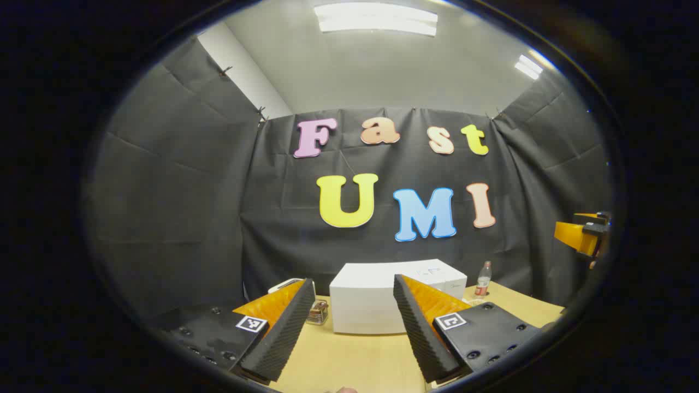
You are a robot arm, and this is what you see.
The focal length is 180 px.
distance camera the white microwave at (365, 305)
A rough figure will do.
About 43 centimeters
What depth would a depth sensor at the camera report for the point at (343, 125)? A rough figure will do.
About 113 centimeters
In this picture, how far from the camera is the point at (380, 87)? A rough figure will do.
About 186 centimeters
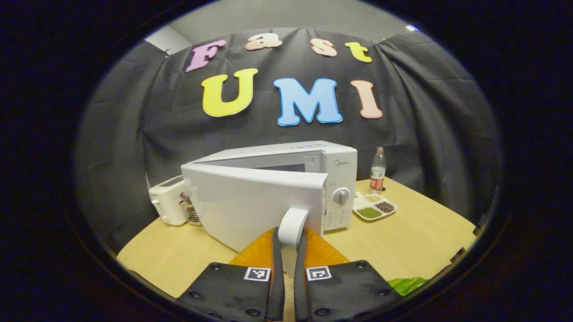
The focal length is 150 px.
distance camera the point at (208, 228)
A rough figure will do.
About 31 centimeters
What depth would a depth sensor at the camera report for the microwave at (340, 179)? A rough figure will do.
About 32 centimeters
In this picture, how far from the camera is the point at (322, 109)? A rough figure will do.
About 72 centimeters
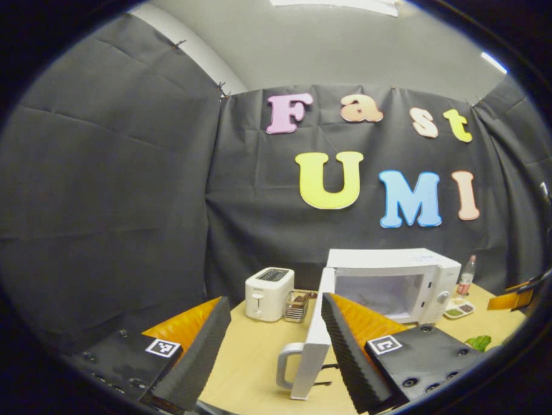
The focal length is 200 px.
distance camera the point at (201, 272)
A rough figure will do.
About 92 centimeters
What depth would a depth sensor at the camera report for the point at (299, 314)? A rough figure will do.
About 58 centimeters
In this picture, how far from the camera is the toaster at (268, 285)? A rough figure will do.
About 58 centimeters
